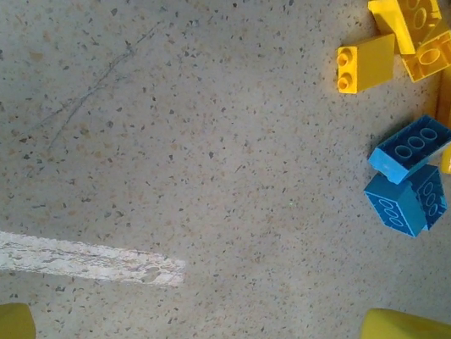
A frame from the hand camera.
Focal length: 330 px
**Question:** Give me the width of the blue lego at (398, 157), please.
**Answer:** 3.4 cm

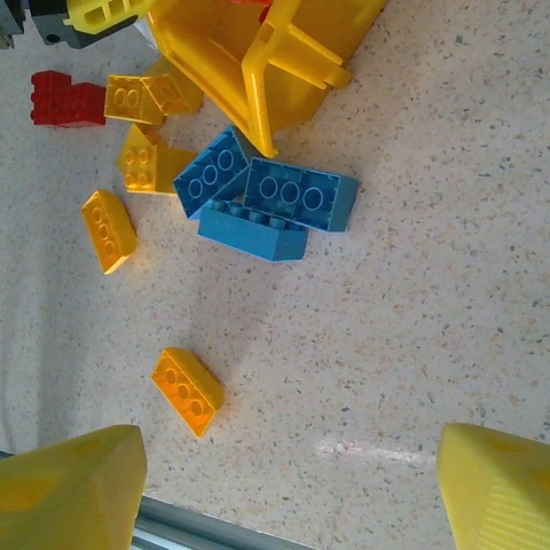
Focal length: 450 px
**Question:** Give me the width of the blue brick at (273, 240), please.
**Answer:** 2.4 cm

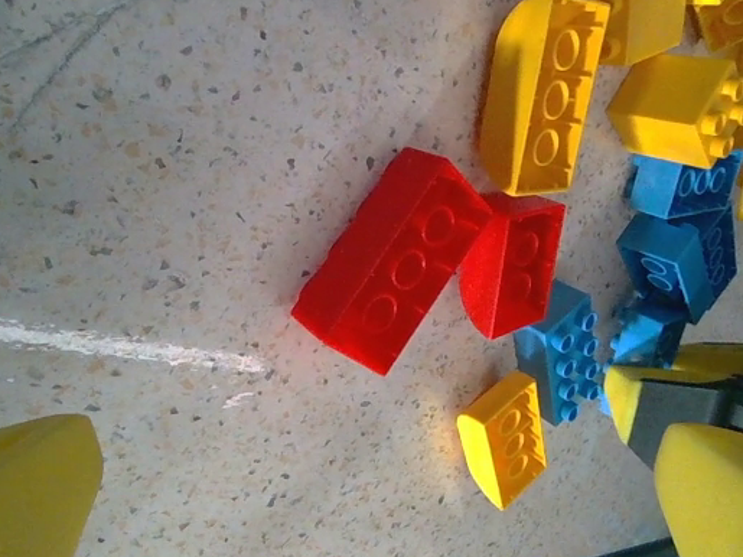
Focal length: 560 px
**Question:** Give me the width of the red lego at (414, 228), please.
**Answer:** 3.6 cm

